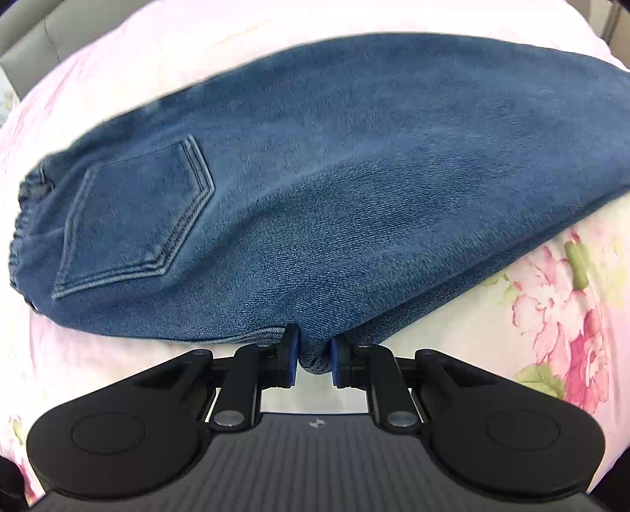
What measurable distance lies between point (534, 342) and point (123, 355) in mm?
282

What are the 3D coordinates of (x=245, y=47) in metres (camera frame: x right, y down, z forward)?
(-0.086, -0.281, 0.297)

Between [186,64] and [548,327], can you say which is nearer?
[548,327]

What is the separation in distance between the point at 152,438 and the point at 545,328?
0.690 ft

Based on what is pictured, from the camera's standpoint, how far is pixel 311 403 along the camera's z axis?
0.499 feet

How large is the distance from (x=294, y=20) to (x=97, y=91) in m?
0.37

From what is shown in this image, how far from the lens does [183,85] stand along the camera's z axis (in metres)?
0.29

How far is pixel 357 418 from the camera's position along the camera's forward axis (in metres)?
0.06

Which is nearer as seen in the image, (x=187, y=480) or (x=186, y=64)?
(x=187, y=480)

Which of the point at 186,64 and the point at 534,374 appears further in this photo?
the point at 186,64

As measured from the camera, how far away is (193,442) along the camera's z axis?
49 mm

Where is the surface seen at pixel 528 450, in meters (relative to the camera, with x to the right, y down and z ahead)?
(0.046, 0.040, 0.039)

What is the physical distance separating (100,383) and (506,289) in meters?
0.31

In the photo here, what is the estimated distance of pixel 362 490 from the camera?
0.130 ft

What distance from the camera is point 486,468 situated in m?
0.04

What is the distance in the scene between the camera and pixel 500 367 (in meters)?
0.14

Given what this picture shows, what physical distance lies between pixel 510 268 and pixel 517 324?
3.7 centimetres

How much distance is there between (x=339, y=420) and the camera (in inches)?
2.37

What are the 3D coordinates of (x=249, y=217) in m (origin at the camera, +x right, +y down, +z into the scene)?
(-0.037, -0.026, 0.165)

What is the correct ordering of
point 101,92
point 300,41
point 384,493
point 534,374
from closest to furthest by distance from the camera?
point 384,493
point 534,374
point 300,41
point 101,92

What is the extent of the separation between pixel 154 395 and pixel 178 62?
1.453ft

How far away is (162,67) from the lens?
0.32m

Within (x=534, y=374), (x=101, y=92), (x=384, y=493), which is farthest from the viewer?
(x=101, y=92)
